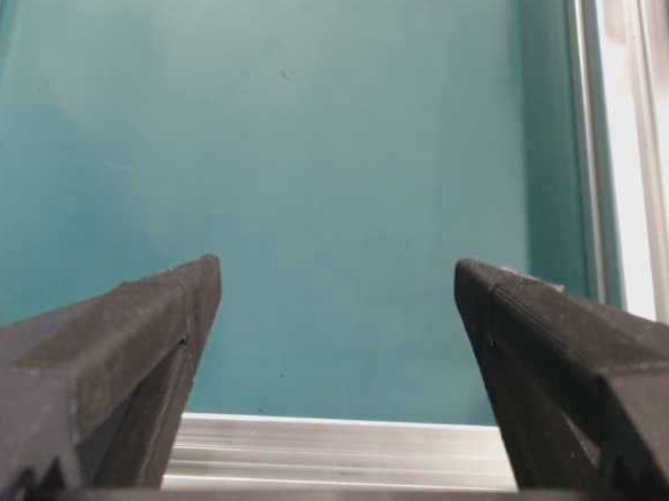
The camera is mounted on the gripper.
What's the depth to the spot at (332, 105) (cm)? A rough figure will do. approximately 29 cm
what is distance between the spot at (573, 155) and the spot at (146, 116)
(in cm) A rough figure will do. approximately 17 cm
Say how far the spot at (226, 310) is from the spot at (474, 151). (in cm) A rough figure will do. approximately 12 cm
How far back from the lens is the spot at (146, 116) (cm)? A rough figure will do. approximately 28 cm
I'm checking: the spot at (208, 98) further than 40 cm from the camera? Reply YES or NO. NO
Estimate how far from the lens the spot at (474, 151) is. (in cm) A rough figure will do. approximately 29 cm
